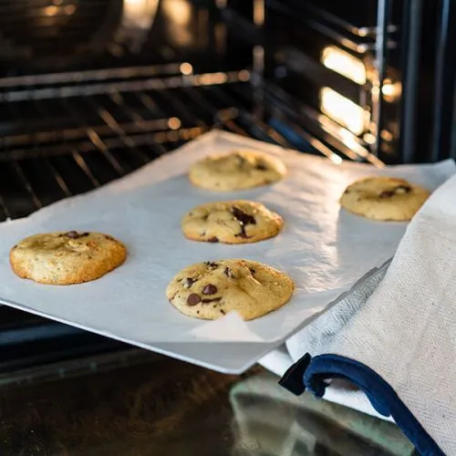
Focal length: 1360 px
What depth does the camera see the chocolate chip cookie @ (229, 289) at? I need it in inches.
About 37.2 inches
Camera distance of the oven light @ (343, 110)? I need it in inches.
About 48.1 inches
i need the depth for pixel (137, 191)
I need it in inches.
About 44.4 inches
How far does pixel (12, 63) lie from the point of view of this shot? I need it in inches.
About 50.4 inches
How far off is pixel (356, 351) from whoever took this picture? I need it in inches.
About 35.6 inches
